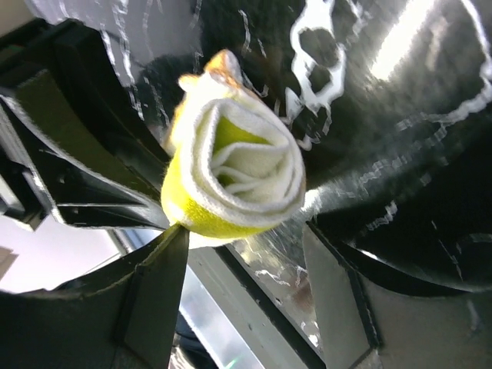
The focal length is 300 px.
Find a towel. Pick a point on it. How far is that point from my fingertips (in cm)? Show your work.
Where the fingertips would meet: pixel (245, 227), depth: about 14.9 cm
Towel: pixel (234, 180), depth: about 11.7 cm
Forward = object depth - fingertip depth = 11.7 - 14.9 = -3.2 cm
Right of the fingertips: about -0.4 cm
Down from the fingertips: about -2.2 cm
Distance = sqrt(forward^2 + right^2 + down^2) = sqrt((-3.2)^2 + (-0.4)^2 + (-2.2)^2) = 3.9 cm
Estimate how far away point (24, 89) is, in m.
0.115
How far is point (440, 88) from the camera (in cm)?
7.6
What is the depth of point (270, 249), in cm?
19.8
